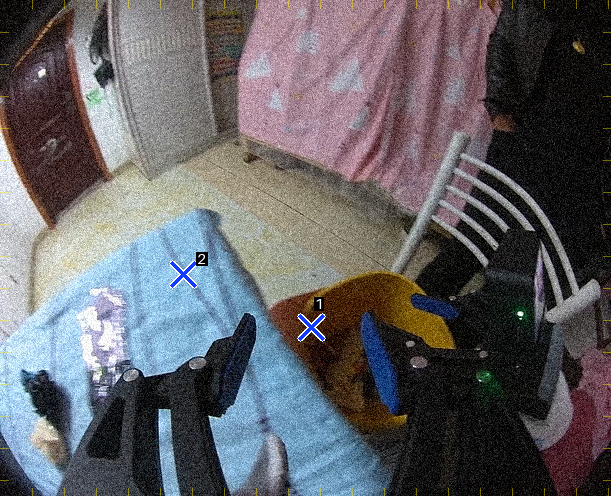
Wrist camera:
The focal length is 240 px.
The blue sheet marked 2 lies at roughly 21 cm from the camera.
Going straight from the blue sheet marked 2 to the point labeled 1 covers 22 cm.
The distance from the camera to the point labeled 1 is 36 cm.
